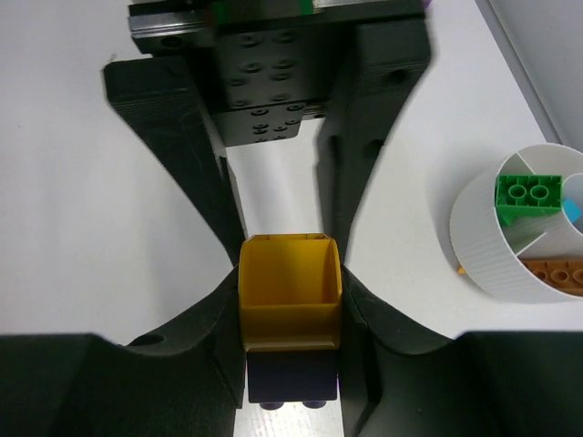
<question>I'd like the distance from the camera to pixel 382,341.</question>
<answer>7.1 cm</answer>
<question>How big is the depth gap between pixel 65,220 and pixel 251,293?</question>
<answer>22.3 cm</answer>
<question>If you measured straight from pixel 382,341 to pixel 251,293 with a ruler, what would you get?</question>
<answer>5.6 cm</answer>
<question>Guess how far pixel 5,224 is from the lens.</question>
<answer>33.0 cm</answer>
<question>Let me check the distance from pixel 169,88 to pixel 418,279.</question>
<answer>34.2 cm</answer>
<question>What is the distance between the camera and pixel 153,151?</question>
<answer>11.4 cm</answer>
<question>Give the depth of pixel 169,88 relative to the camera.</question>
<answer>9.3 cm</answer>
